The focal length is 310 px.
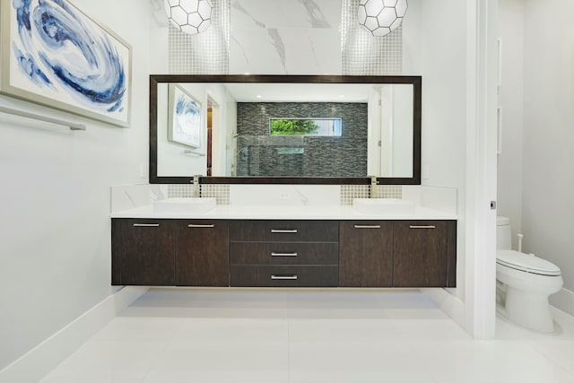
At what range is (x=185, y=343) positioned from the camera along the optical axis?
2.02 metres

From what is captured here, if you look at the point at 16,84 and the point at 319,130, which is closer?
the point at 16,84

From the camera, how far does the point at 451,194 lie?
235 centimetres

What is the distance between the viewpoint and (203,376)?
1685 millimetres

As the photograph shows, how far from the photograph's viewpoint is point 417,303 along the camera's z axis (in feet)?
8.72

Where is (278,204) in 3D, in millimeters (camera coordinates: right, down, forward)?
(-80, 118, 2908)

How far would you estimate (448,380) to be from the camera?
5.44 ft

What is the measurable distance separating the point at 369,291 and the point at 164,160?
226cm

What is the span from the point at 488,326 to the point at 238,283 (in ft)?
5.67

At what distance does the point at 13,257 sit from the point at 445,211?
107 inches

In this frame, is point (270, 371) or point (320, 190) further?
point (320, 190)

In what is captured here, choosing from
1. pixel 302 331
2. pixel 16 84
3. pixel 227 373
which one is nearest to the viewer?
pixel 16 84

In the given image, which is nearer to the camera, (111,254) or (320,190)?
(111,254)

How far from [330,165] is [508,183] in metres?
1.69

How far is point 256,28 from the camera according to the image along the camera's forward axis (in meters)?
2.87

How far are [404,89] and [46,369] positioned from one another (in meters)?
3.28

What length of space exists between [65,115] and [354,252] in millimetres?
2057

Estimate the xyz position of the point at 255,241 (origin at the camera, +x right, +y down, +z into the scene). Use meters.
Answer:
(-0.23, 0.37, 2.27)

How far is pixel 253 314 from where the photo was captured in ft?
7.98

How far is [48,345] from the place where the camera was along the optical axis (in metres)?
1.70

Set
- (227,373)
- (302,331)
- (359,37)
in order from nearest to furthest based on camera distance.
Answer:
(227,373) → (302,331) → (359,37)

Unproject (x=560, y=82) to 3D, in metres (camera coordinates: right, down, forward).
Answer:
(2.22, -0.88, 2.51)

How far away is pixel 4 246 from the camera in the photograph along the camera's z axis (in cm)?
144
